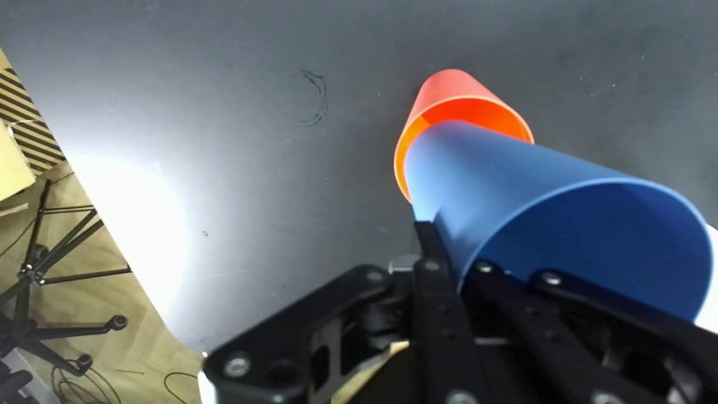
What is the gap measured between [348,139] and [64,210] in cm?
148.5

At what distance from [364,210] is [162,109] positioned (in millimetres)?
244

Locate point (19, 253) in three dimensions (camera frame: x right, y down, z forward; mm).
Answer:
(-1345, 195, 1625)

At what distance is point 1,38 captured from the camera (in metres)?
0.422

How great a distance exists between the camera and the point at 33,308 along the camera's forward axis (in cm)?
183.0

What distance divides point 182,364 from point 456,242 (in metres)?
2.094

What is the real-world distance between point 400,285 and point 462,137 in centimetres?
10.7

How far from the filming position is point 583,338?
0.368 feet

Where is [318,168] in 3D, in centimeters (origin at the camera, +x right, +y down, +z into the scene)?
(-4.6, -3.9, 45.2)

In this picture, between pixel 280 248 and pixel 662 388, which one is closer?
pixel 662 388

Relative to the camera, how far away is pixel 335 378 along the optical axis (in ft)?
0.351

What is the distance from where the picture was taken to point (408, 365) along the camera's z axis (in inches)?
3.50

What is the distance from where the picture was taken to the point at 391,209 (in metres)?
0.468

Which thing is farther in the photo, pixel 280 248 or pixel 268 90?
pixel 280 248

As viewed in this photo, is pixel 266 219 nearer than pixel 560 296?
No

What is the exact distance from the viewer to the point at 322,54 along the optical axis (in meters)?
0.391

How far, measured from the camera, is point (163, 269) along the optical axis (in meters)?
0.556

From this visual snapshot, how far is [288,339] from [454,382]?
3.9cm

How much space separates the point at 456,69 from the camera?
1.256 feet

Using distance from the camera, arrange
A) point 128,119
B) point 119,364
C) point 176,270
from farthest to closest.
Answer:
point 119,364 > point 176,270 > point 128,119

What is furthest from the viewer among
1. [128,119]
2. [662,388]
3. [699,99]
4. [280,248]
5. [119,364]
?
[119,364]

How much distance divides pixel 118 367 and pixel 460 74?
224.1 cm

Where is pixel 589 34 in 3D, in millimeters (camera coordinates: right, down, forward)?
(197, -146, 356)
